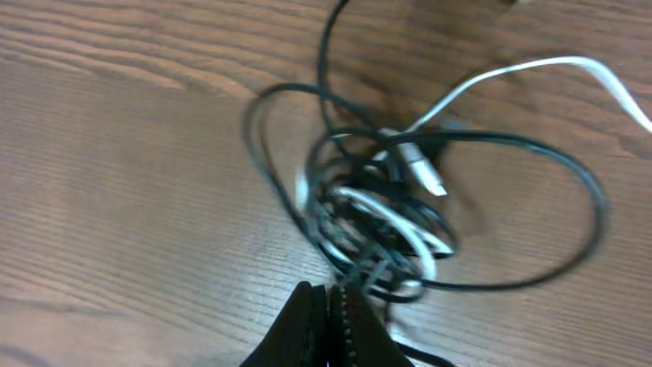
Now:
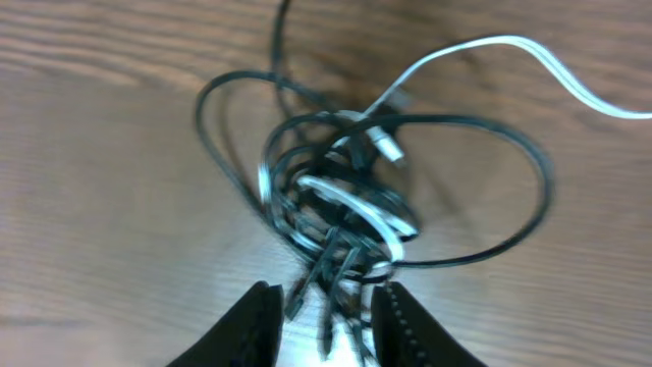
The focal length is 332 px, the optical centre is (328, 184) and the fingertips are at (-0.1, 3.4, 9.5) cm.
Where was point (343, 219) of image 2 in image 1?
[378, 232]
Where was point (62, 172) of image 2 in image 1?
[106, 169]
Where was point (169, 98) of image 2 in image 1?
[213, 103]
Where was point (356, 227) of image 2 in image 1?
[389, 242]
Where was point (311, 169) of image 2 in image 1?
[348, 181]
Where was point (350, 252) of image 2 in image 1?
[378, 266]
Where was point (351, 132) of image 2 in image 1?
[391, 146]
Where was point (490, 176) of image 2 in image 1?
[527, 197]
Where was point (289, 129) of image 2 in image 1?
[330, 141]
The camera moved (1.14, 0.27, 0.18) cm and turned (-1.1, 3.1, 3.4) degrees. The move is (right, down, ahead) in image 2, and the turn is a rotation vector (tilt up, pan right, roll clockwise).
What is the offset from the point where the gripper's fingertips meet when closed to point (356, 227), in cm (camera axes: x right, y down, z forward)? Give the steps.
In image 1: (389, 242)
Lens distortion: small
Corrected for the turn = (389, 242) rotated by (1.1, -3.1, -3.4) degrees = (374, 232)
Disparity in x = 374 − 356 = 18 px
Pixels from centre = 374 − 328 = 46 px
Depth = (focal length × move right − pixels from centre × move ahead) ÷ disparity = (332 × 1.14 − 46 × 0.18) ÷ 18 = (378.48 − 8.28) ÷ 18 = 370.2 ÷ 18 = 20.6 cm
Right of the camera = (x − centre x) × depth ÷ focal length = (356 − 328) × 20.6 ÷ 332 = 1.7 cm
Down from the camera = (y − centre y) × depth ÷ focal length = (227 − 184) × 20.6 ÷ 332 = 2.7 cm
Offset = (right, down, depth) − fingertips = (1.7, 2.7, 20.6) − (-0.1, 3.4, 9.5) = (1.8, -0.7, 11.1) cm
If I closed now, would that point be between the fingertips? no
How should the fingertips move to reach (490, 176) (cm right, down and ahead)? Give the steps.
In image 1: (527, 197)
Lens distortion: small, but there's too little parallax to triangulate reliably
Depth ≈ 22.5 cm
Right of the camera = (x − centre x) × depth ÷ focal length = (490 − 328) × 22.5 ÷ 332 = 11.0 cm
Down from the camera = (y − centre y) × depth ÷ focal length = (176 − 184) × 22.5 ÷ 332 = -0.5 cm
Offset = (right, down, depth) − fingertips = (11.0, -0.5, 22.5) − (-0.1, 3.4, 9.5) = (11.1, -3.9, 13.0) cm
If I closed now, would that point be between the fingertips? no
